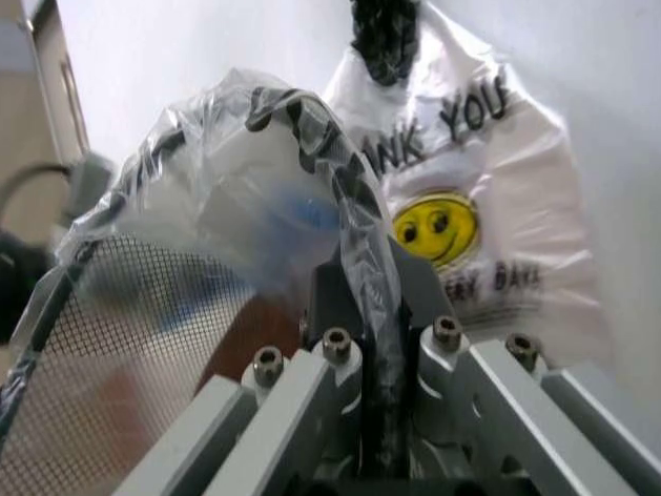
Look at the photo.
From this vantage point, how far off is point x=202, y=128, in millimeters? About 153mm.
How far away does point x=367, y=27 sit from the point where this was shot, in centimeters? About 39.7cm.
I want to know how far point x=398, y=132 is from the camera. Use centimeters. About 41.0cm.
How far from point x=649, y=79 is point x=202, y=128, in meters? About 0.391m.
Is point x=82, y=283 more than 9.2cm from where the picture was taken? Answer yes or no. Yes.
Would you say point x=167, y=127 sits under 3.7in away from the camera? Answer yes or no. No.
